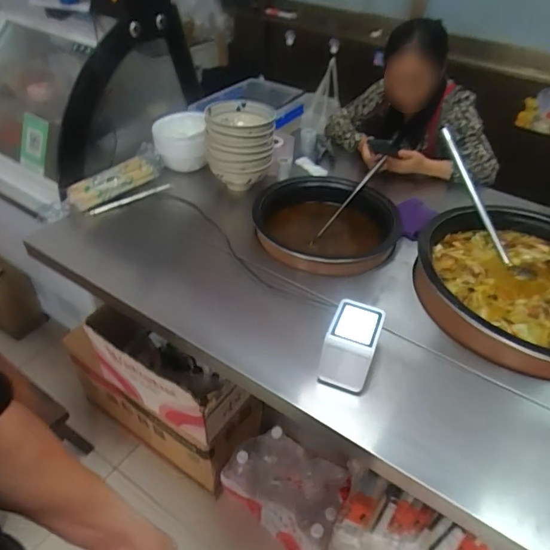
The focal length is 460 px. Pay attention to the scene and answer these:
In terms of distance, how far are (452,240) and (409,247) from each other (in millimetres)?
104

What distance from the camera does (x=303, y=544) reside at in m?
1.25

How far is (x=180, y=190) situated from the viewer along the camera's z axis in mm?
1249

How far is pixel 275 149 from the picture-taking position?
4.262ft

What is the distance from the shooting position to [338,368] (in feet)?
2.61

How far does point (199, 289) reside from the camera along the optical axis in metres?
1.07

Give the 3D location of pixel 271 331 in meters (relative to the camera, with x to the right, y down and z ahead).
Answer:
(-0.007, 0.115, 0.946)

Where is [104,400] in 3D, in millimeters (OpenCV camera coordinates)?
(-524, 386, 1421)

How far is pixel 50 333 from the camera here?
183.8cm

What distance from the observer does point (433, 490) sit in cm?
68.9

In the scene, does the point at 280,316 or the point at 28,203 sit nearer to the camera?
the point at 280,316

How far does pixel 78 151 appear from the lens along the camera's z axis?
1.38 m

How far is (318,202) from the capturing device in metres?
1.26

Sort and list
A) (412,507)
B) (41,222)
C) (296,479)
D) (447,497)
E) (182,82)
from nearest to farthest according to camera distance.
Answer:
(447,497)
(412,507)
(41,222)
(296,479)
(182,82)

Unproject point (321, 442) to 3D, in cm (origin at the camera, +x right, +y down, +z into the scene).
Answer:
(13.5, 48.2, 133.5)

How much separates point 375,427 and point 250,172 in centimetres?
70.6

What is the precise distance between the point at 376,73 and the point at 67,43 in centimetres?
111.5

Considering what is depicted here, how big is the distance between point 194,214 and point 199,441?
581 millimetres

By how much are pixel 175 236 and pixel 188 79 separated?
57.7cm

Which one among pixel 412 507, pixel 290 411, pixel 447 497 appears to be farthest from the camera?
pixel 412 507

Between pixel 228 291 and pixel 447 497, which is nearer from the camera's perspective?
pixel 447 497

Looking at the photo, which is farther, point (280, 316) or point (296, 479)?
point (296, 479)

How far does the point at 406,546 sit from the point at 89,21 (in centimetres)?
137.5
